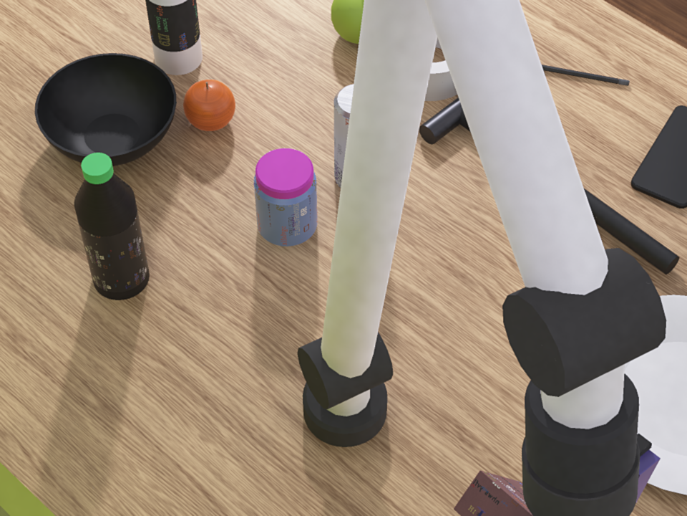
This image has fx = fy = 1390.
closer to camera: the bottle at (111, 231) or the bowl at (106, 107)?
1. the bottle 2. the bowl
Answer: 1. the bottle
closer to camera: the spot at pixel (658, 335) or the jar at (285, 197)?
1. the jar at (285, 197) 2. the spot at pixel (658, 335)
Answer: 2. the spot at pixel (658, 335)
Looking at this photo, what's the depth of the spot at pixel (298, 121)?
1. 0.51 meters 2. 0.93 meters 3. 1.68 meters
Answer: 3. 1.68 meters
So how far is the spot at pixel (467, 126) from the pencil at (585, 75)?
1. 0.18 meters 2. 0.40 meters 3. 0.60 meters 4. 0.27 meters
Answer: 1. 0.18 meters
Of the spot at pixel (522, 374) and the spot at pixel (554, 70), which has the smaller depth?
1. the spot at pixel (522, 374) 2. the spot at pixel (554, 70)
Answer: 1. the spot at pixel (522, 374)
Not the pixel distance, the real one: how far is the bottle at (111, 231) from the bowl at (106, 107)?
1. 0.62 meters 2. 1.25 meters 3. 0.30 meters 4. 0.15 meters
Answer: 3. 0.30 meters
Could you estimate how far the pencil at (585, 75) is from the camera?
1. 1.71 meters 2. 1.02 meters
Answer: 1. 1.71 meters
